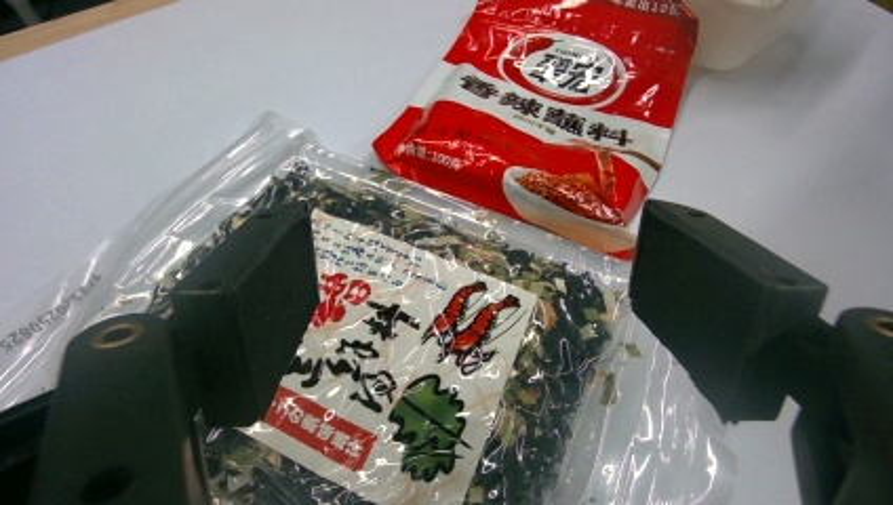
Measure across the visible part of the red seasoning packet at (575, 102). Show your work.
Actual size ~ 15.8 cm
Edge pixels: (444, 56), (669, 135)
Size in the image = sqrt((669 - 444)**2 + (135 - 56)**2) = 238 px
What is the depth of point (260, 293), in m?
0.080
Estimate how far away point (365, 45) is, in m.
0.330
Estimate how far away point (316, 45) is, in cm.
32.6
